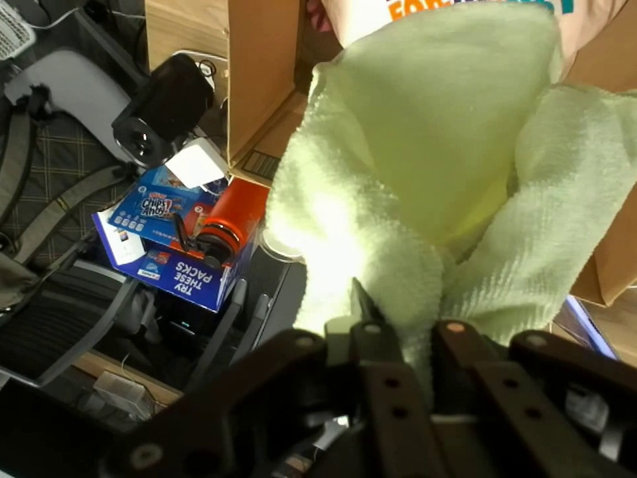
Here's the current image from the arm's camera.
Q1. Which is farther from the spot the photo was taken from, the surface at [23, 149] or the towel at [454, 119]?
A1. the surface at [23, 149]

Q2. Check: the surface at [176, 207] nearer than 80 in to camera? True or false?
A2. true

Q3. how much farther is the surface at [87, 188] compared to the surface at [557, 295]
A3. about 49.1 in

Q4. The surface at [260, 47] — depth?
A4. about 21.4 in

Q5. Along the viewing direction, how far away is the surface at [203, 336]?
A5. about 106.1 in

Q6. Looking at this photo, what's the depth of the surface at [162, 182]?
A6. about 36.2 in

